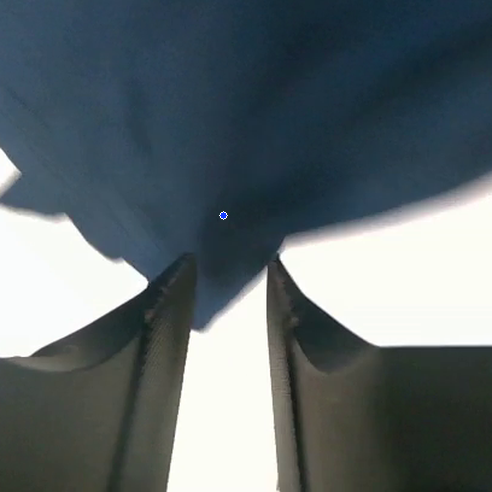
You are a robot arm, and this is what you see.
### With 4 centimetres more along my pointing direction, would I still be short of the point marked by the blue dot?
no

